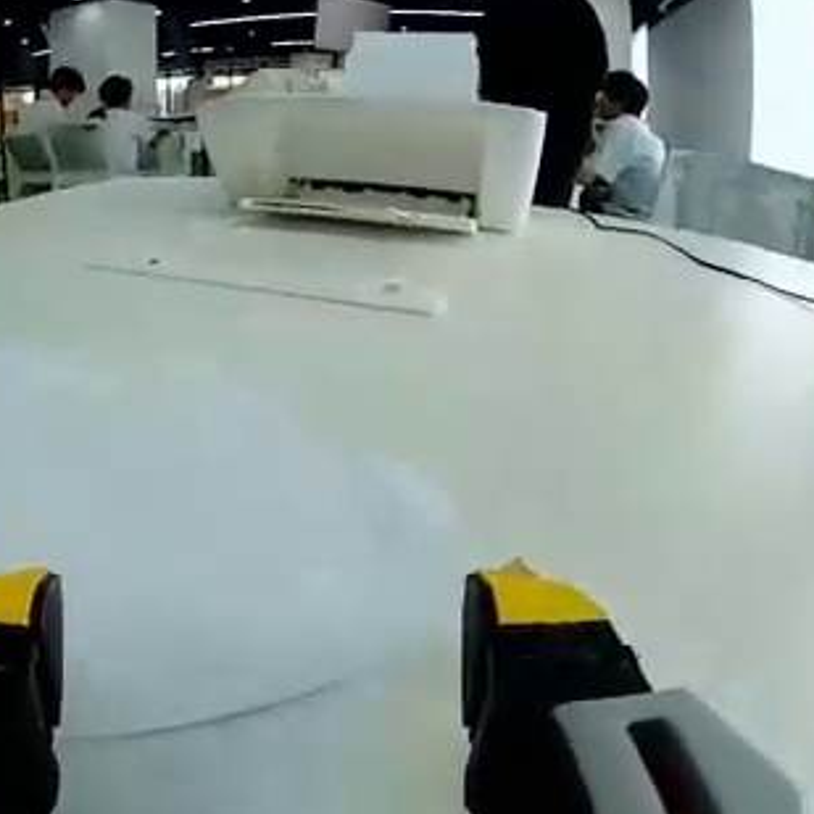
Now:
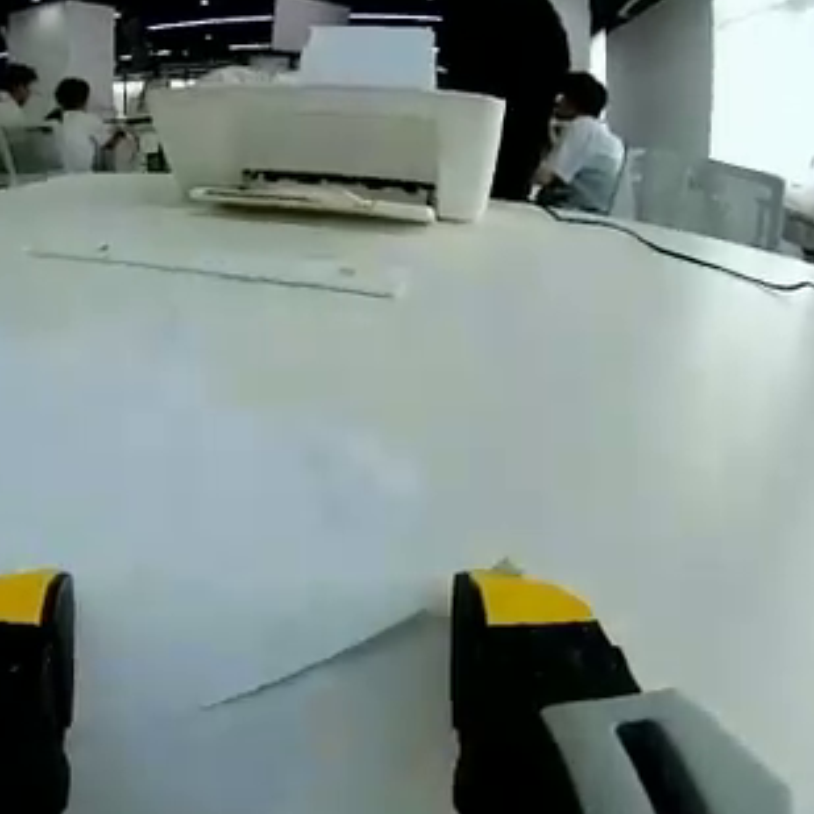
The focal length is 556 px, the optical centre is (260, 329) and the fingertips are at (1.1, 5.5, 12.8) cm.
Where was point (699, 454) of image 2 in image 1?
[726, 471]
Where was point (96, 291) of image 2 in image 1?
[136, 305]
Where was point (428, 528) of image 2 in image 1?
[460, 540]
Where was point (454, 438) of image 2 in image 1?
[490, 455]
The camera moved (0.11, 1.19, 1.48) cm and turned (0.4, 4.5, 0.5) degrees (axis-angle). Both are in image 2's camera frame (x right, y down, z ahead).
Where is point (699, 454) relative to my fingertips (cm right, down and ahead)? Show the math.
Match in image 1: (726, 471)
Lens distortion: too large to triangulate
Estimated depth: about 16.1 cm
Right of the camera: about 16.9 cm
Down from the camera: about 4.8 cm
Offset = (right, down, depth) - fingertips = (16.9, 4.8, 16.1) - (1.1, 5.5, 12.8) = (15.8, -0.7, 3.3) cm
Between the fingers? no
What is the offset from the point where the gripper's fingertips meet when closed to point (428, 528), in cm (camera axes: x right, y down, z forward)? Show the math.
Match in image 1: (460, 540)
Lens distortion: too large to triangulate
Estimated depth: about 14.1 cm
Right of the camera: about 4.6 cm
Down from the camera: about 5.5 cm
Offset = (right, down, depth) - fingertips = (4.6, 5.5, 14.1) - (1.1, 5.5, 12.8) = (3.5, 0.0, 1.3) cm
Between the fingers? maybe
